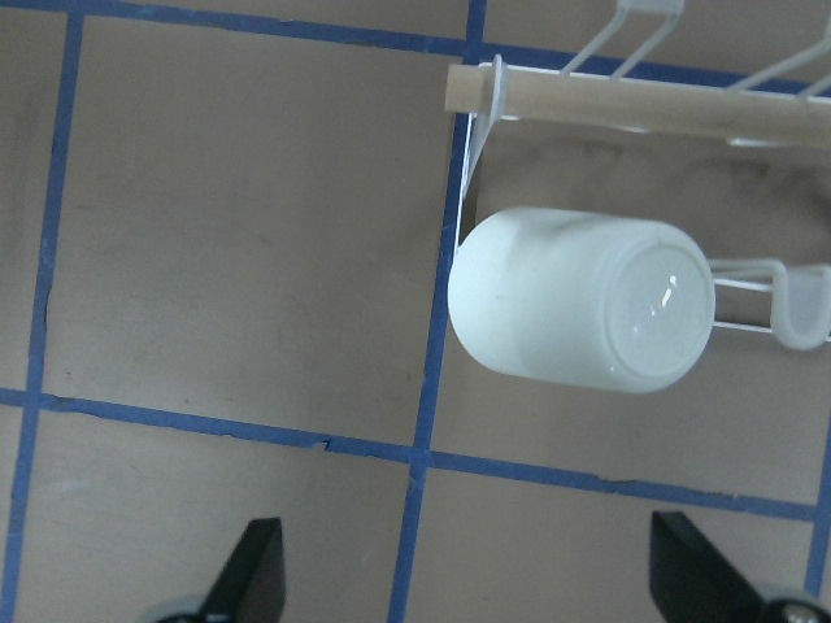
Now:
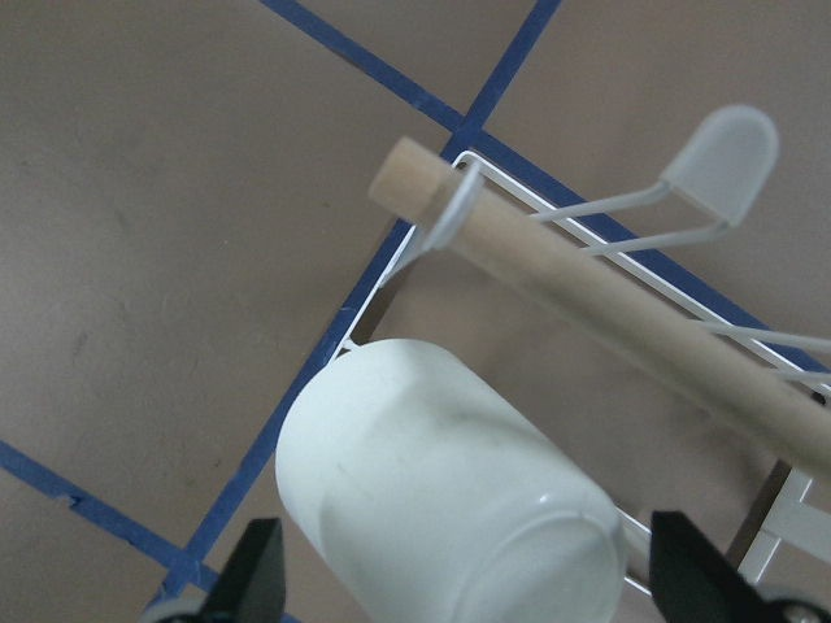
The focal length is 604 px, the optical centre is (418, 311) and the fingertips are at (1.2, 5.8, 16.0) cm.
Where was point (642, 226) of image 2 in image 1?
[623, 50]
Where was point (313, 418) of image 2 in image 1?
[466, 278]
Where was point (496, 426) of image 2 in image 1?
[586, 221]
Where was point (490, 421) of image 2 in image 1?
[580, 221]
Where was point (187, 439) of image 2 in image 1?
[380, 369]
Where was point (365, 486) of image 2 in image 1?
[520, 296]
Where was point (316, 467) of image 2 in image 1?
[483, 306]
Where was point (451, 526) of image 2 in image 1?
[582, 282]
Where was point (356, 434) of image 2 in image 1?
[499, 272]
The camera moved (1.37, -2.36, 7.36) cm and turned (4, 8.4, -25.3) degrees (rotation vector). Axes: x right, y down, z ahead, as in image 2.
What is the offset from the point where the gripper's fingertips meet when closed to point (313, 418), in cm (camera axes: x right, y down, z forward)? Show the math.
In image 1: (466, 278)
Lens distortion: small
Without the rotation = (466, 278) rotated by (-4, -8.4, 25.3) degrees = (380, 323)
Parallax in y = 323 - 418 = -95 px
Pixels from centre = 323 - 311 = 12 px
Depth = (focal length * move down - pixels from centre * move ahead) / parallax = (604 * (-2.36) - 12 * 7.36) / (-95) = (-1425.44 - 88.32) / (-95) = -1513.76 / (-95) = 15.9 cm
Right of the camera = (x - centre x) * depth / focal length = (313 - 418) * 15.9 / 604 = -2.8 cm
Down from the camera = (y - centre y) * depth / focal length = (418 - 311) * 15.9 / 604 = 2.8 cm
Offset = (right, down, depth) - fingertips = (-2.8, 2.8, 15.9) - (1.2, 5.8, 16.0) = (-4.0, -3.0, -0.1) cm
Between the fingers? no
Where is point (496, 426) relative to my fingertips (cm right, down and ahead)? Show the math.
In image 1: (586, 221)
Lens distortion: small
Without the rotation = (586, 221) rotated by (-4, -8.4, 25.3) degrees = (508, 323)
Parallax in y = 323 - 426 = -103 px
Pixels from centre = 323 - 311 = 12 px
Depth = (focal length * move down - pixels from centre * move ahead) / parallax = (604 * (-2.36) - 12 * 7.36) / (-103) = (-1425.44 - 88.32) / (-103) = -1513.76 / (-103) = 14.7 cm
Right of the camera = (x - centre x) * depth / focal length = (496 - 418) * 14.7 / 604 = 1.9 cm
Down from the camera = (y - centre y) * depth / focal length = (426 - 311) * 14.7 / 604 = 2.8 cm
Offset = (right, down, depth) - fingertips = (1.9, 2.8, 14.7) - (1.2, 5.8, 16.0) = (0.7, -3.0, -1.3) cm
Between the fingers? no
